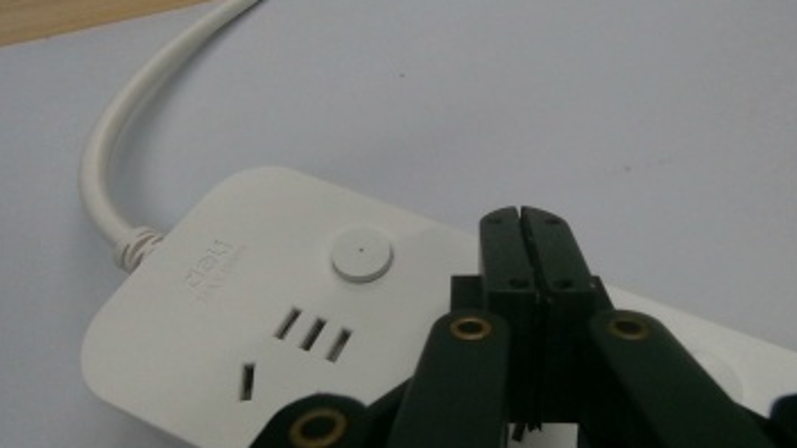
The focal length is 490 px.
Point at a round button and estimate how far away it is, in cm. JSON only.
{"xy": [363, 245], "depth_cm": 11.9}
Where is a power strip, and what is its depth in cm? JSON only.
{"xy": [279, 306], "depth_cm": 11.0}
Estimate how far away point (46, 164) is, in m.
0.167
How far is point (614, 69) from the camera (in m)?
0.217
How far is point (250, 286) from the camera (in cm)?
11.2
